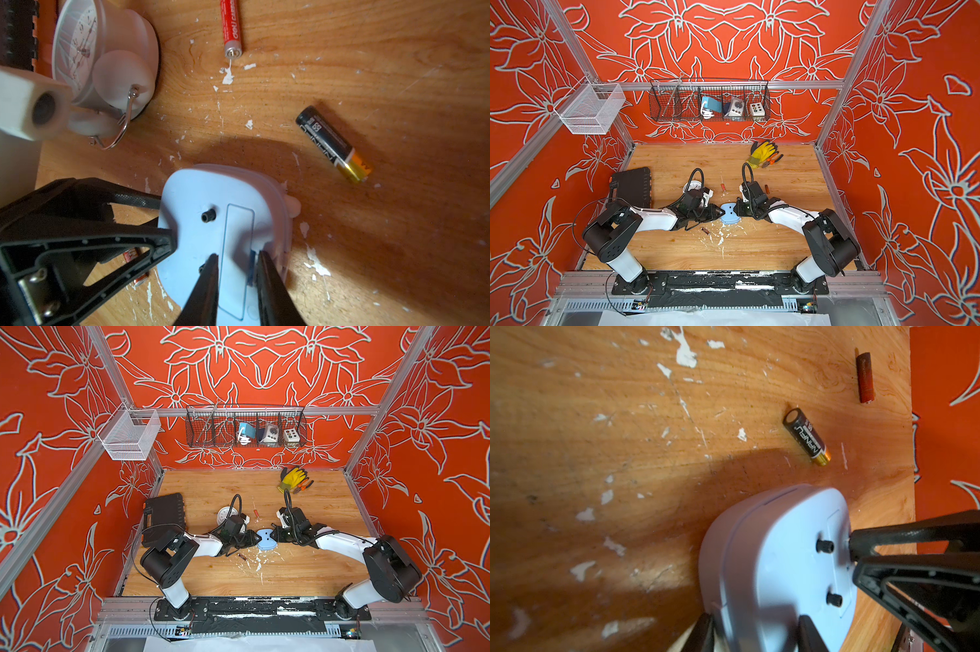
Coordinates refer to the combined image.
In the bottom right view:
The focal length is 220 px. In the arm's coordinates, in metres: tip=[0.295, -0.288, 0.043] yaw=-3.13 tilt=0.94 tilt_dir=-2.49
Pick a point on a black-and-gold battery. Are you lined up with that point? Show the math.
Black-and-gold battery: pixel (807, 437)
Spot straight below the gripper: (761, 626)
Error right in the picture ≈ 0.061 m
Error up in the picture ≈ 0.094 m
Picture right, in the arm's axes = (cos(yaw), sin(yaw)) = (cos(-3.13), sin(-3.13)) = (-1.000, -0.012)
Picture up, in the arm's axes = (-sin(yaw), cos(yaw)) = (0.012, -1.000)
Move = error right * picture right + error up * picture up = 0.061 * (-1.000, -0.012) + 0.094 * (0.012, -1.000) = (-0.060, -0.095) m
New position = tip + move = (0.295, -0.288) + (-0.060, -0.095) = (0.235, -0.383) m
Length of the move = sqrt((-0.060)^2 + (-0.095)^2) = 0.112 m
Lined up (within 0.02 m)? 0.112 >= 0.02, so no
